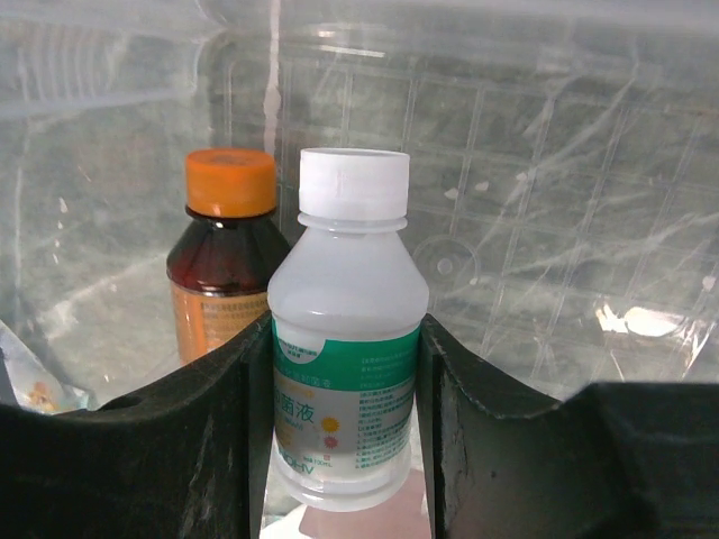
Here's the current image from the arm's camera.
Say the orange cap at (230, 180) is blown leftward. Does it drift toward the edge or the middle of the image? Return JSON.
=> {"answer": "the edge"}
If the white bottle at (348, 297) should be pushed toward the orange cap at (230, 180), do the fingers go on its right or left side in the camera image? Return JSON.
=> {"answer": "right"}
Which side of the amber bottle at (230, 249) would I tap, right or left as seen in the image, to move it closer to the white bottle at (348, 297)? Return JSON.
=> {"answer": "left"}
